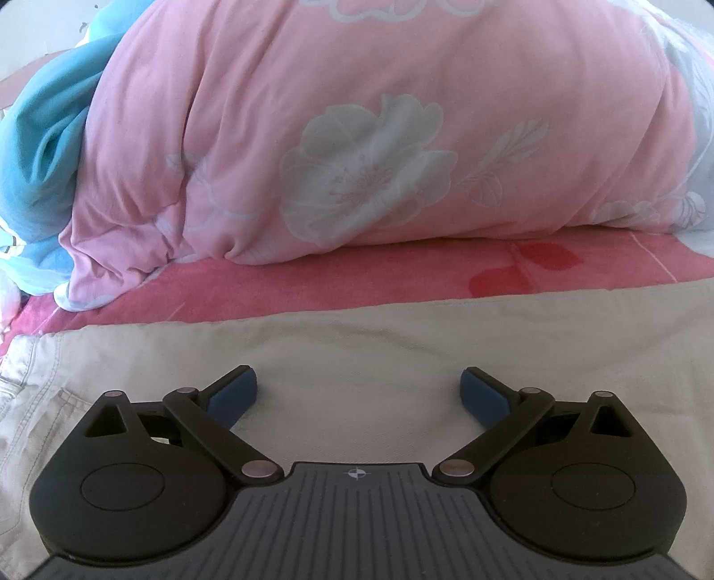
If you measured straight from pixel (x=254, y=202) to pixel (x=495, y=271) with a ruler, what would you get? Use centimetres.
16.7 cm.
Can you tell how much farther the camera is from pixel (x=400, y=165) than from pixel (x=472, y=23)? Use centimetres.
5.5 cm.
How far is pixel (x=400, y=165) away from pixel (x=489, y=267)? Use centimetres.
10.4 cm.
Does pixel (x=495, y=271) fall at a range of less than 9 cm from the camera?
No.
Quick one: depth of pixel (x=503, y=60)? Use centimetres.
12.5 cm.
